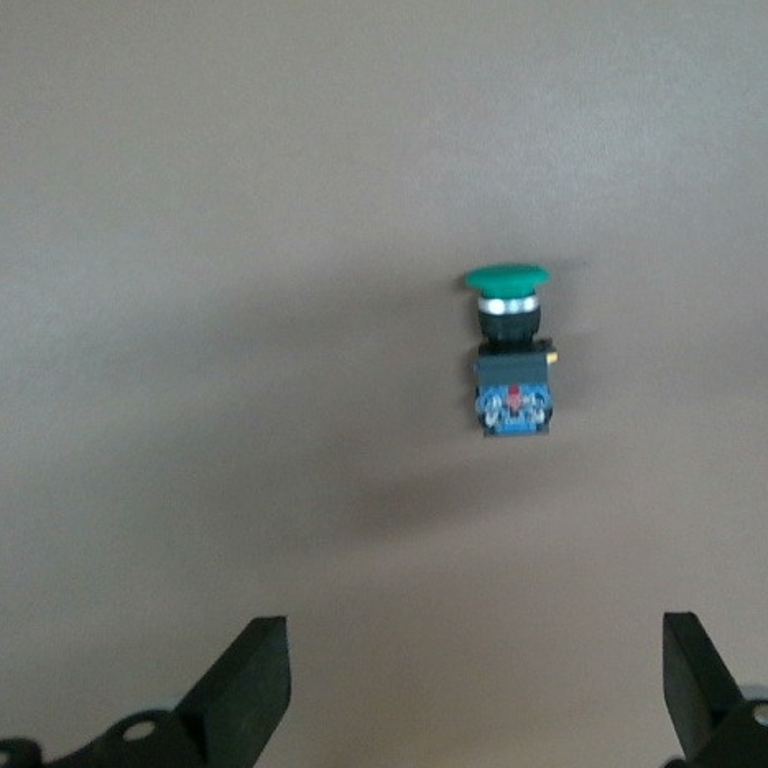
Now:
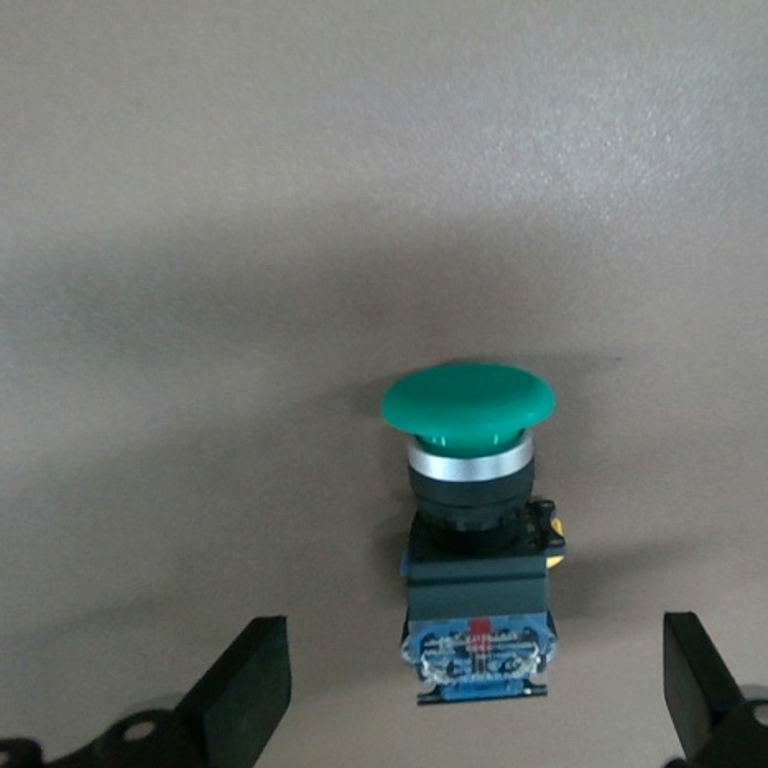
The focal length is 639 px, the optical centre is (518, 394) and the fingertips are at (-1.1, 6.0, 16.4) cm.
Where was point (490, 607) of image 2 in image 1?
[519, 380]
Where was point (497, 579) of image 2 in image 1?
[522, 365]
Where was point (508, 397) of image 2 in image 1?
[526, 272]
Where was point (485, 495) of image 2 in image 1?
[515, 321]
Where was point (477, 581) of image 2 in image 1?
[512, 366]
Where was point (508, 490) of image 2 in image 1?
[527, 319]
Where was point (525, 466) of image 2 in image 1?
[535, 308]
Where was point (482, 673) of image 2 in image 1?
[516, 418]
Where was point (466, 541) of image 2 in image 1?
[505, 345]
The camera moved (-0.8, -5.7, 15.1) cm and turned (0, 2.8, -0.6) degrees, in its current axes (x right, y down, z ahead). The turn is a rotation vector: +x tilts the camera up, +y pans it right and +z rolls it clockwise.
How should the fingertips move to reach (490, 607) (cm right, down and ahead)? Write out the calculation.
Same point in image 1: (519, 380)
Lens distortion: small
Corrected for the turn = (519, 380) rotated by (0, -2.8, 0.6) degrees = (488, 380)
Shift in y = 380 − 607 = -227 px
Pixels from centre = 380 − 394 = -14 px
Depth = (focal length × move down − pixels from centre × move ahead) / shift = (639 × (-5.7) − (-14) × 15.1) / (-227) = (-3642.3 − (-211.4)) / (-227) = -3430.9 / (-227) = 15.1 cm
Right of the camera = (x − centre x) × depth / focal length = (490 − 518) × 15.1 / 639 = -0.7 cm
Down from the camera = (y − centre y) × depth / focal length = (607 − 394) × 15.1 / 639 = 5.0 cm
Offset = (right, down, depth) − fingertips = (-0.7, 5.0, 15.1) − (-1.1, 6.0, 16.4) = (0.4, -1.0, -1.3) cm
Would closing now pinch that exact spot? maybe
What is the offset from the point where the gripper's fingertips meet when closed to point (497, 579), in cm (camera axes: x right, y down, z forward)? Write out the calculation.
Same point in image 1: (522, 365)
Lens distortion: small
Corrected for the turn = (522, 365) rotated by (0, -2.8, 0.6) degrees = (491, 365)
Shift in y = 365 − 579 = -214 px
Pixels from centre = 365 − 394 = -29 px
Depth = (focal length × move down − pixels from centre × move ahead) / shift = (639 × (-5.7) − (-29) × 15.1) / (-214) = (-3642.3 − (-437.9)) / (-214) = -3204.4 / (-214) = 15.0 cm
Right of the camera = (x − centre x) × depth / focal length = (497 − 518) × 15.0 / 639 = -0.5 cm
Down from the camera = (y − centre y) × depth / focal length = (579 − 394) × 15.0 / 639 = 4.3 cm
Offset = (right, down, depth) − fingertips = (-0.5, 4.3, 15.0) − (-1.1, 6.0, 16.4) = (0.6, -1.7, -1.4) cm
Would closing now pinch that exact spot? maybe
